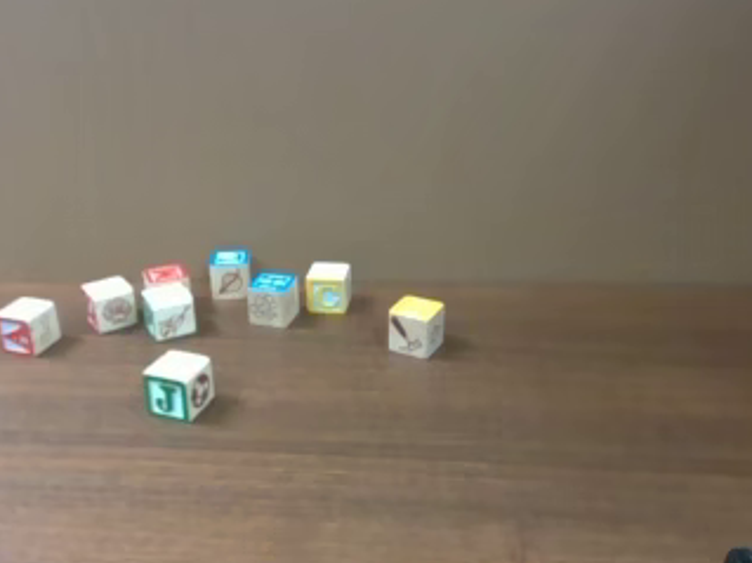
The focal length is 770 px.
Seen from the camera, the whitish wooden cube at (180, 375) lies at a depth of 0.454 metres.
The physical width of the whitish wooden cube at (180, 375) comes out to 0.041 metres.
